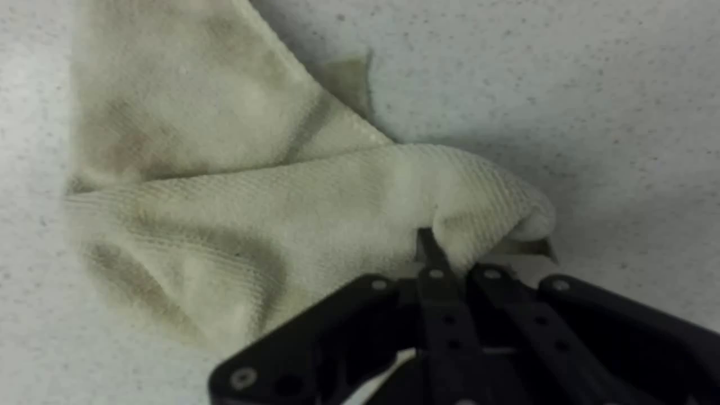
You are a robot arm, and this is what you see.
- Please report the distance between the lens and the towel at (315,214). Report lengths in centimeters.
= 17.1
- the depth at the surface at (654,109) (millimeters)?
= 186
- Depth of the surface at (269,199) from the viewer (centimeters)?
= 16.9
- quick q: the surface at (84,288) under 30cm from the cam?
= yes
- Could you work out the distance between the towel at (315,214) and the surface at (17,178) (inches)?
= 5.0
